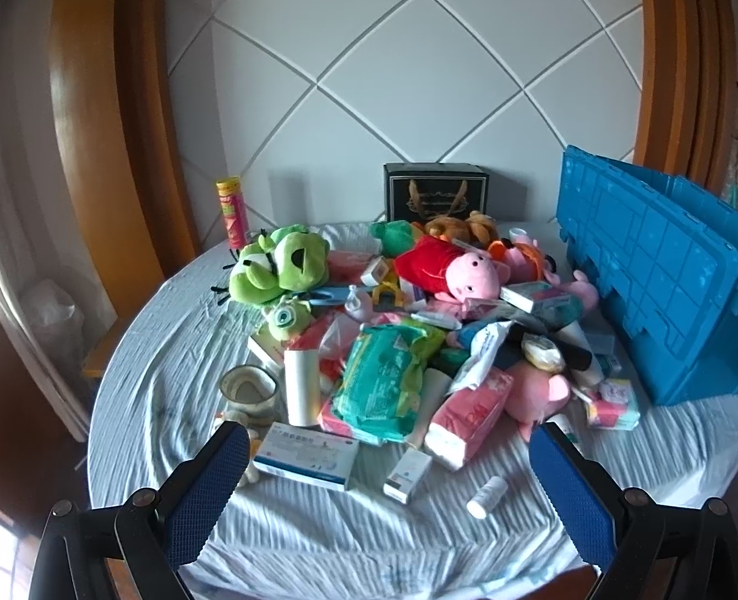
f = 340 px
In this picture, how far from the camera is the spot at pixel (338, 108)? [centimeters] 56.5 centimeters
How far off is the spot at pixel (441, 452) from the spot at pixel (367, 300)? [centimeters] 19.8 centimeters
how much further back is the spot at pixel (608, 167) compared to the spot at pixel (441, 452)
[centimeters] 5.9 centimeters
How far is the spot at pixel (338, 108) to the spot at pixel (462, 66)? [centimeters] 24.4 centimeters
